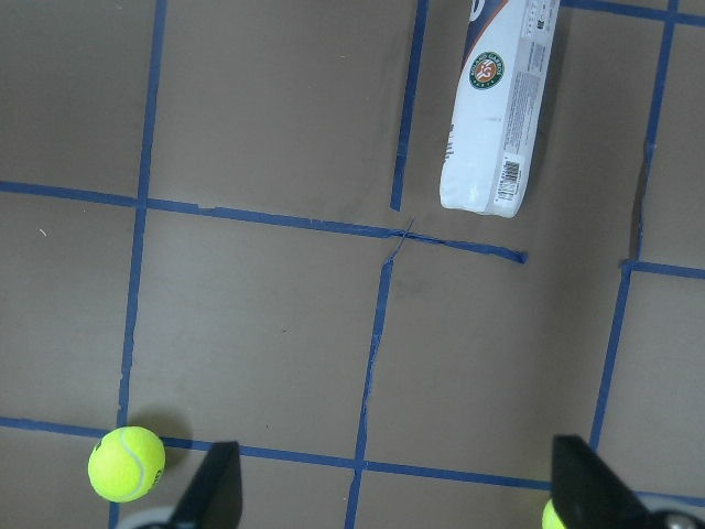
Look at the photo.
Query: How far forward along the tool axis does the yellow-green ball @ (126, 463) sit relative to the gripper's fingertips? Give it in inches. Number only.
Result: 11.2
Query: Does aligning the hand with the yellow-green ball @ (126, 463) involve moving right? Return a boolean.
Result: False
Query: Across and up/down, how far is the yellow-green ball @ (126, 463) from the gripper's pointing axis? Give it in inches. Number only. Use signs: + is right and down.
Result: (-8.7, 6.0)
